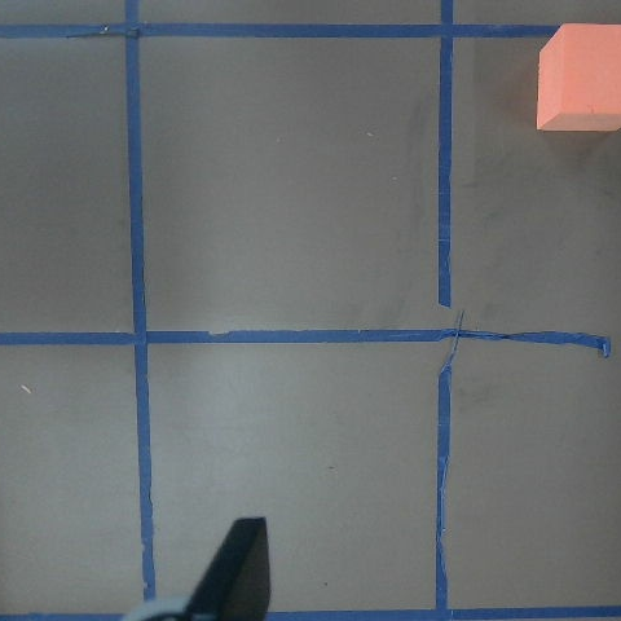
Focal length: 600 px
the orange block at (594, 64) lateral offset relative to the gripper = Right: 12 centimetres.
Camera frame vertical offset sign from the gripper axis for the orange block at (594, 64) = Up.
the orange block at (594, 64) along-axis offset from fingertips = 28 centimetres.
